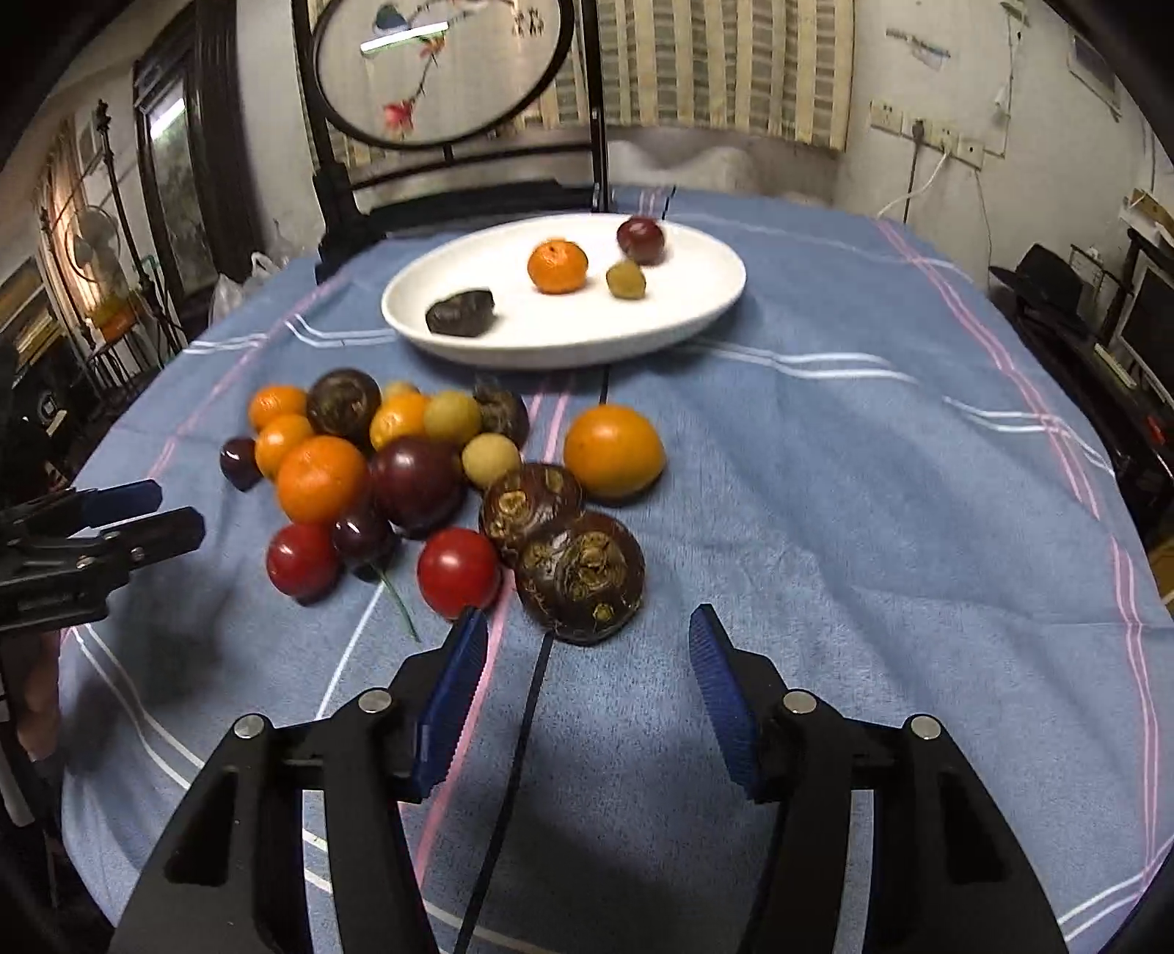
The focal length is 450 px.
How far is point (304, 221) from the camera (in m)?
1.103
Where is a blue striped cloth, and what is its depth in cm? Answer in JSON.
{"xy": [890, 505], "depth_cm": 17.1}
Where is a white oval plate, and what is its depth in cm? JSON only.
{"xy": [548, 343], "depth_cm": 20.3}
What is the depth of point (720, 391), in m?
0.229
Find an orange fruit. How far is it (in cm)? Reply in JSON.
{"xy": [323, 472], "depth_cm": 16.5}
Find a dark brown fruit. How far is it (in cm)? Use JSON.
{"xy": [580, 571], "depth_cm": 13.7}
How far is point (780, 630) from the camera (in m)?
0.138
